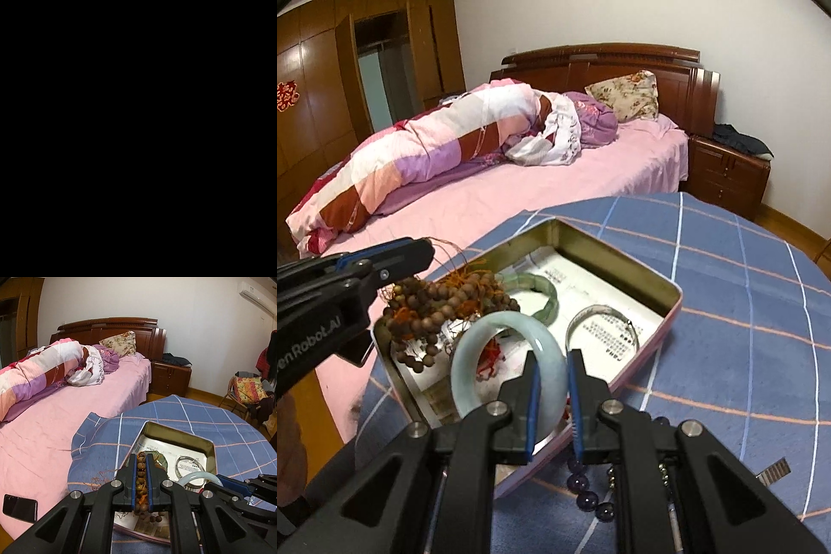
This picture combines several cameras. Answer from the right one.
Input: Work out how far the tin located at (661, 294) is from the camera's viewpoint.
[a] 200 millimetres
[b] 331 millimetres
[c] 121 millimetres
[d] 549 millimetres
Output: [a]
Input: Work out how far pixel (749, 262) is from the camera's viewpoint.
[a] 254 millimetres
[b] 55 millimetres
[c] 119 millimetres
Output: [a]
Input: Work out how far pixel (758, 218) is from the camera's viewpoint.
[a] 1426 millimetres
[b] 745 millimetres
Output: [a]
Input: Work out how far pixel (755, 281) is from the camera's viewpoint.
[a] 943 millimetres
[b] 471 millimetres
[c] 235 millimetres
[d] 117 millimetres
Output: [c]
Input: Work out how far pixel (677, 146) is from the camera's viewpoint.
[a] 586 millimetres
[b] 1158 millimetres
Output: [b]
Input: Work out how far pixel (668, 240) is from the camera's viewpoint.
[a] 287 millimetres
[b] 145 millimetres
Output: [a]
